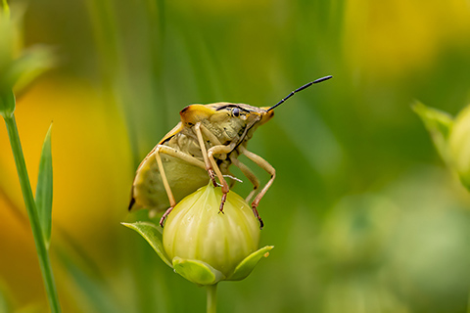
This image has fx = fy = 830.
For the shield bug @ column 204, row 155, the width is 1 centimetre.
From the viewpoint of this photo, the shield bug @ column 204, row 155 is 5 centimetres away.
